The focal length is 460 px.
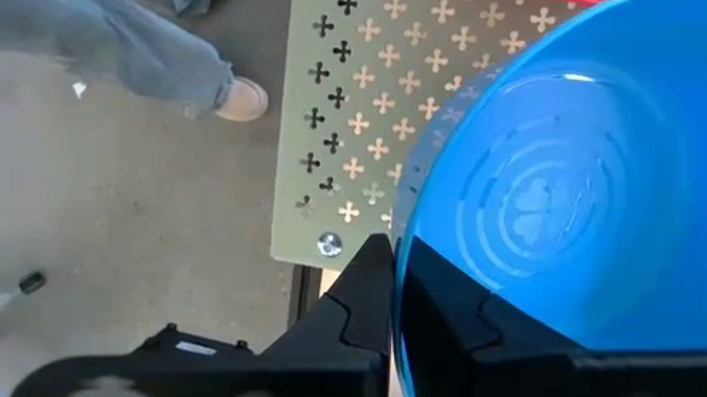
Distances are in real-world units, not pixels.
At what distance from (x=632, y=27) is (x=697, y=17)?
12 mm

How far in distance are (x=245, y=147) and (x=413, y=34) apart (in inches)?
41.68

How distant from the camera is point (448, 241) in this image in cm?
13.6

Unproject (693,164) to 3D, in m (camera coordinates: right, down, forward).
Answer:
(0.100, -0.010, 0.133)

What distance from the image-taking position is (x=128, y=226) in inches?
50.88

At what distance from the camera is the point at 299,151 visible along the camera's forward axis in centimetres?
16.8

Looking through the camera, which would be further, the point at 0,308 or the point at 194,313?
the point at 0,308

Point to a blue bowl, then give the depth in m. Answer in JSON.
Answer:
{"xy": [589, 198], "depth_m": 0.141}

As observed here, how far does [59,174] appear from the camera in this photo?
1.310 meters

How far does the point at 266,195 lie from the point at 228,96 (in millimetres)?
278

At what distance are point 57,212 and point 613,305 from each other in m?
1.508

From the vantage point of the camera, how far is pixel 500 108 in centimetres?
12.5

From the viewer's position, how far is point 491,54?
150mm

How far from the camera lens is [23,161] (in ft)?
4.352

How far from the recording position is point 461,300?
2.89 inches

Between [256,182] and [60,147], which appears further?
[60,147]

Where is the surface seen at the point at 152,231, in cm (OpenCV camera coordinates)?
(-54.8, 8.8, 127.7)
